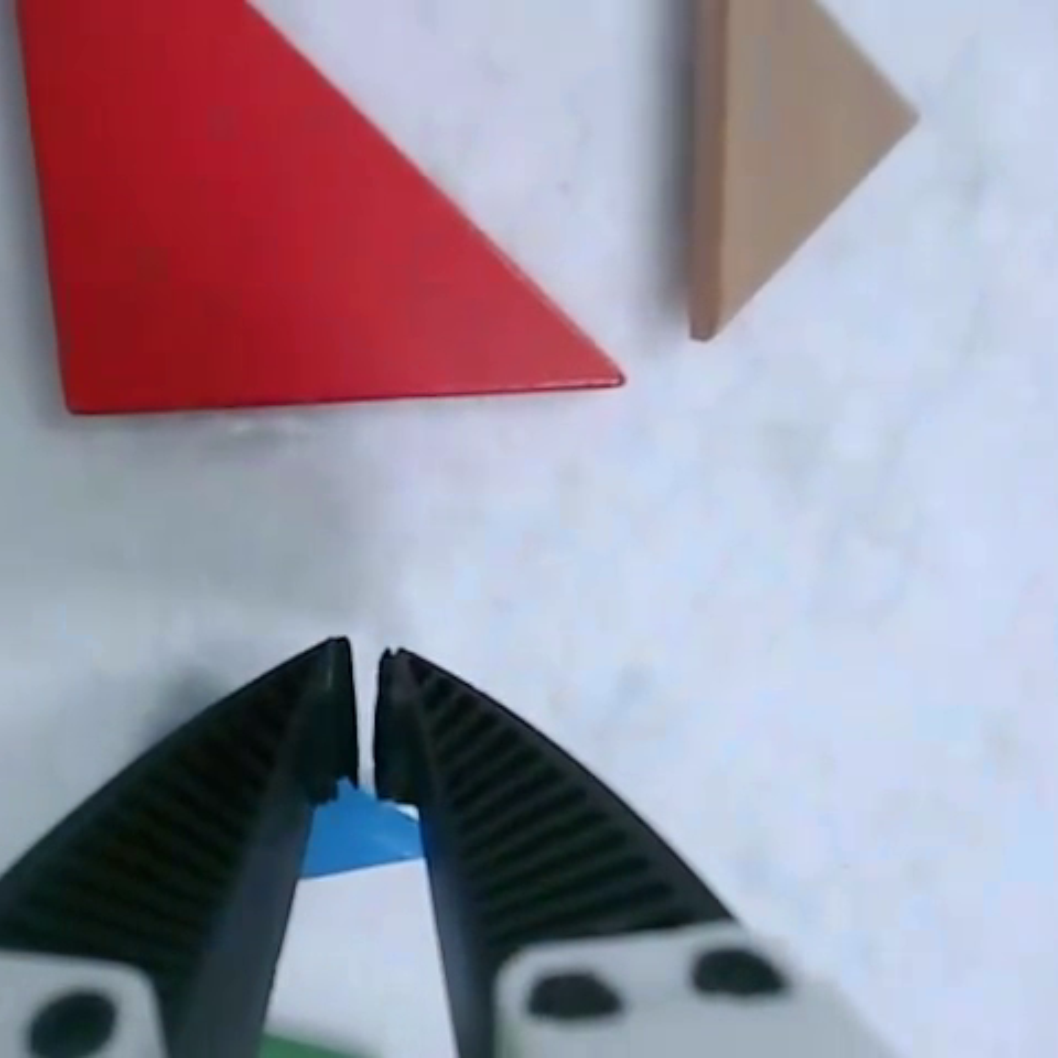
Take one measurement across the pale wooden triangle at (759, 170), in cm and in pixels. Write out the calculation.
Physical size ≈ 2.0 cm
Edge pixels: (691, 169), (869, 173)
Size in the image = √((869 - 691)² + (173 - 169)²) = 178 px
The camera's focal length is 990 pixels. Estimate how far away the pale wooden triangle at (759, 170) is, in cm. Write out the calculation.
Depth = focal length × physical size / size in the image = 990 × 2.0 / 178 = 11.1 cm
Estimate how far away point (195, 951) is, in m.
0.08
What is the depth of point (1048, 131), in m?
0.12
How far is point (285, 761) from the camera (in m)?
0.10
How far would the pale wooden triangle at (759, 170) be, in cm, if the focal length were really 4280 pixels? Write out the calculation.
Depth = focal length × physical size / size in the image = 4280 × 2.0 / 178 = 48.1 cm
